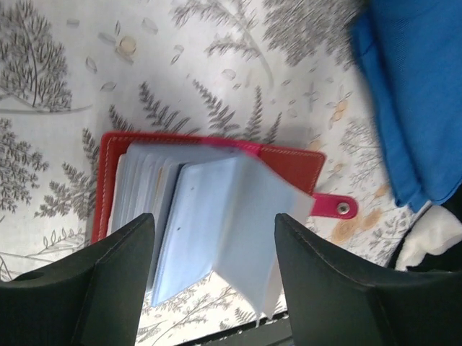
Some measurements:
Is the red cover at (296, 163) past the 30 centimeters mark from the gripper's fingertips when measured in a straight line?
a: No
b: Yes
a

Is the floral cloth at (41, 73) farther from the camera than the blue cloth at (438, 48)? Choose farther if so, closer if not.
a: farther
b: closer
b

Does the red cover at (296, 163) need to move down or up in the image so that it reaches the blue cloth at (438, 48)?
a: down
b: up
b

